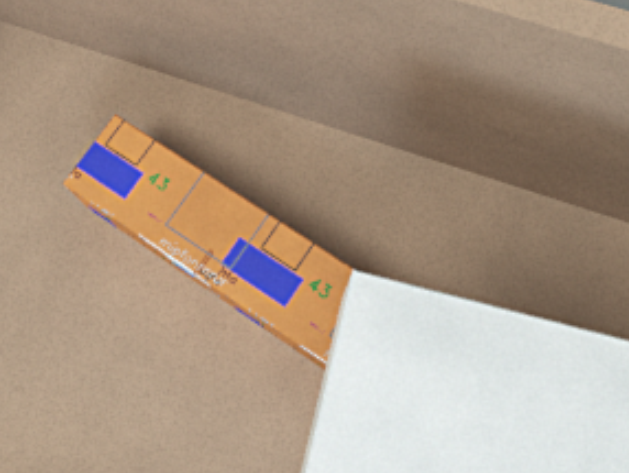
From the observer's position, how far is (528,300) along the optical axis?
47.2cm

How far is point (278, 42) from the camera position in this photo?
418mm

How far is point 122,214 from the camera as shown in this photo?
1.476ft

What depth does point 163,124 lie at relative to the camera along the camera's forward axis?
0.504 meters

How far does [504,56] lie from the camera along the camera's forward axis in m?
0.356

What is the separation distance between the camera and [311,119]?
49.8 cm

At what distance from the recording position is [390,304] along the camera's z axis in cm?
31.0
